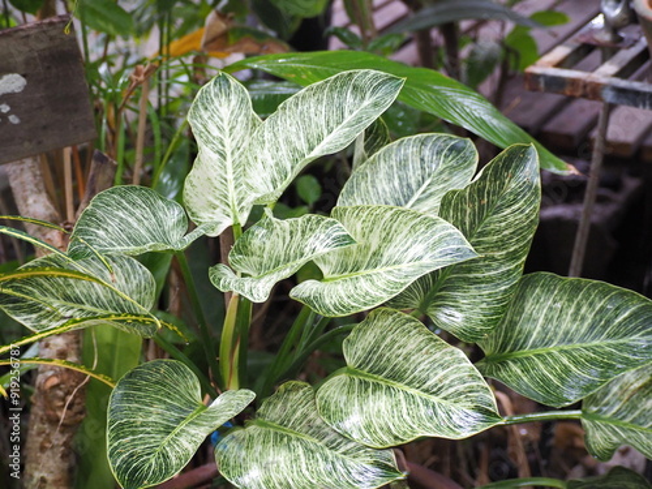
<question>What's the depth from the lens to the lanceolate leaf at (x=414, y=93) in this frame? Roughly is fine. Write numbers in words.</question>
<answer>One hundred twenty-seven centimetres.</answer>
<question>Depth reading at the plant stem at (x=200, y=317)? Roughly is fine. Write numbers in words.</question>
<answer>One hundred twenty-one centimetres.</answer>
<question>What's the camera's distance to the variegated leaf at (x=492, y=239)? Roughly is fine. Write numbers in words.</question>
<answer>One hundred thirteen centimetres.</answer>
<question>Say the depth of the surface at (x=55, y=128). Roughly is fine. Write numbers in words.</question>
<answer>One hundred twenty-three centimetres.</answer>
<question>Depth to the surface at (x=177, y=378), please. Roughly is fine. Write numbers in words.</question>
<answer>One hundred fourteen centimetres.</answer>
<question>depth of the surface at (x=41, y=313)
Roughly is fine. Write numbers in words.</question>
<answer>One hundred fourteen centimetres.</answer>
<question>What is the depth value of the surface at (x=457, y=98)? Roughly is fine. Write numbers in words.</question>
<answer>One hundred twenty-eight centimetres.</answer>
